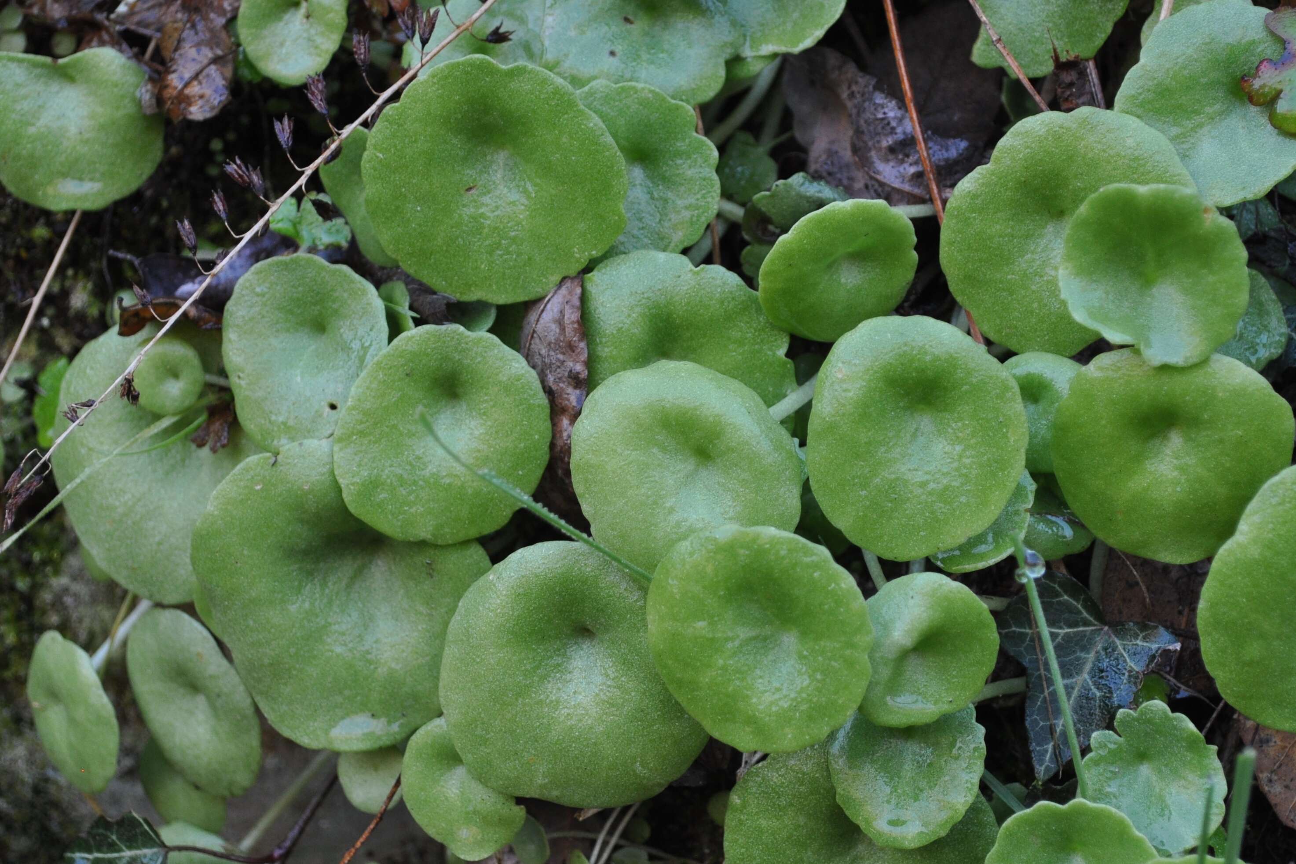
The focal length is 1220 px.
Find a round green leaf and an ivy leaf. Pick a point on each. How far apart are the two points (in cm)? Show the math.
Round green leaf: pixel (325, 604), depth: about 22.0 cm
Ivy leaf: pixel (1080, 661), depth: about 20.3 cm
Gap in the image plane: about 13.0 cm
Depth gap = 22.0 - 20.3 = 1.7 cm
Total distance = sqrt(gap in the image plane^2 + depth gap^2) = sqrt(13.0^2 + 1.7^2) = 13.1 cm
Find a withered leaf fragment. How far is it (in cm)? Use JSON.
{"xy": [560, 382], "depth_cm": 21.2}
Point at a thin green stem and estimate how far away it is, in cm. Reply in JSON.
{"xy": [533, 504], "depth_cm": 18.4}
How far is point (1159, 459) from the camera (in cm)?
18.4
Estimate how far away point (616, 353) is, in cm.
20.9
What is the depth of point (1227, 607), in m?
0.176
